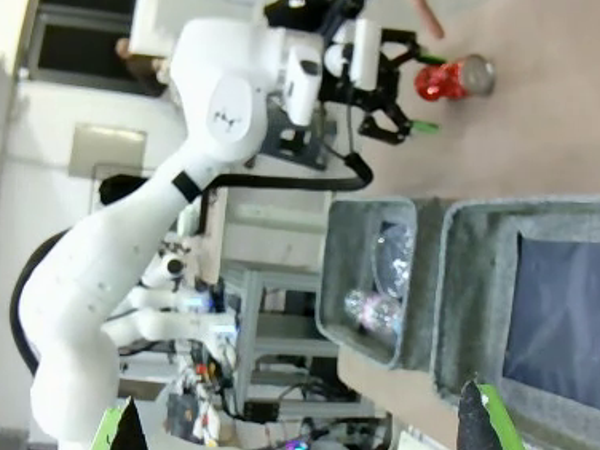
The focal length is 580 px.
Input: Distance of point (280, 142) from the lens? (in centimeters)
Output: about 359.7 cm
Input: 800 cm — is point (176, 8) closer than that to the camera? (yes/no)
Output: yes
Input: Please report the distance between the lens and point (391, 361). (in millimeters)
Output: about 748 mm
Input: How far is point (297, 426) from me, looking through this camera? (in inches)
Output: about 96.5 in
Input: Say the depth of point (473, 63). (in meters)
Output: about 0.698 m
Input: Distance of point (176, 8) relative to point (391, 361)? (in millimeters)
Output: about 4988 mm
